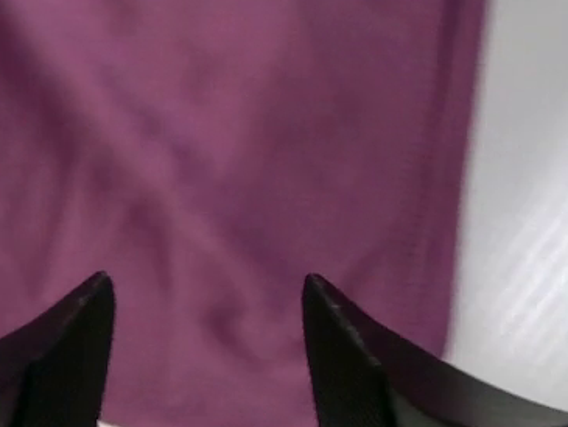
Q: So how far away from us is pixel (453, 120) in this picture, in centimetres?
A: Around 20.6 centimetres
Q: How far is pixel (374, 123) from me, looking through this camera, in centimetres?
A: Around 21.1 centimetres
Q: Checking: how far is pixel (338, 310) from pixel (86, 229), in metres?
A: Around 0.158 metres
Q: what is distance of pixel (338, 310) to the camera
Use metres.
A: Around 0.117 metres
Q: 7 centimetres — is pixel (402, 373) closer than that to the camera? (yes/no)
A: No
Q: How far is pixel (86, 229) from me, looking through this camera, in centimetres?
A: Around 24.5 centimetres
